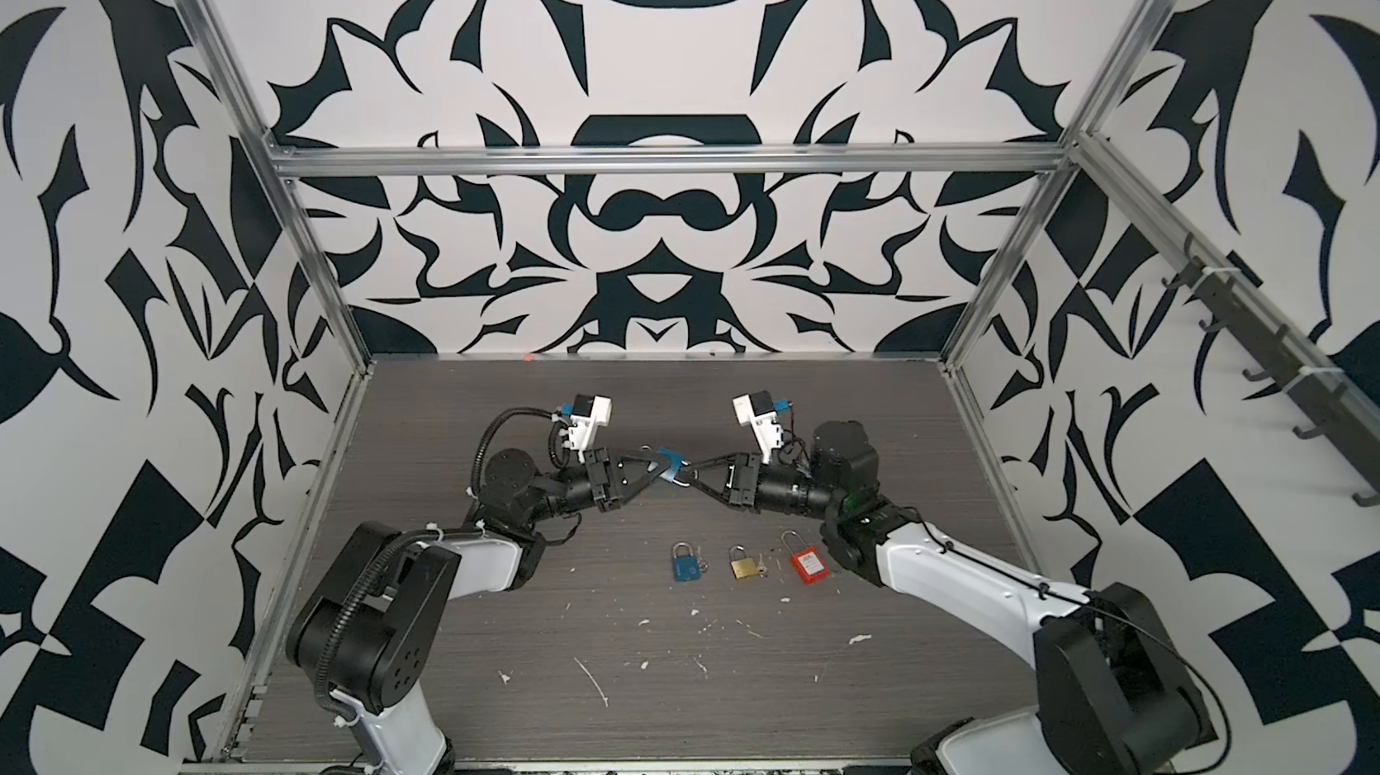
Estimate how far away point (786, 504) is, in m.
0.721
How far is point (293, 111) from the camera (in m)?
0.908
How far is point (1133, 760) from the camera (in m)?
0.431
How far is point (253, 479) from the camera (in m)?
0.942
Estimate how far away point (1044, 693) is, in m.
0.470
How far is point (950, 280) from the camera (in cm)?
115.2
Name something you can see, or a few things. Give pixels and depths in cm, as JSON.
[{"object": "brass padlock", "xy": [742, 565], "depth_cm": 96.5}, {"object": "red safety padlock", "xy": [808, 571], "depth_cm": 93.6}, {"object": "blue padlock", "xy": [687, 567], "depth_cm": 95.0}]
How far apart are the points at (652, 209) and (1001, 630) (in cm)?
77.2
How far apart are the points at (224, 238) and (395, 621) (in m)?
0.679
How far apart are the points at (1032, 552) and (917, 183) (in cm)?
63.6
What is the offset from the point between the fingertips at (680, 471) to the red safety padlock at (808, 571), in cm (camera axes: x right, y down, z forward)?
20.5, 16.1, 15.4
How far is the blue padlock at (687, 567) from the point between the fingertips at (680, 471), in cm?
23.3
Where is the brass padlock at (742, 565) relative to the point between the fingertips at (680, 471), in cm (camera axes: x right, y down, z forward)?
11.1, 15.9, 18.3
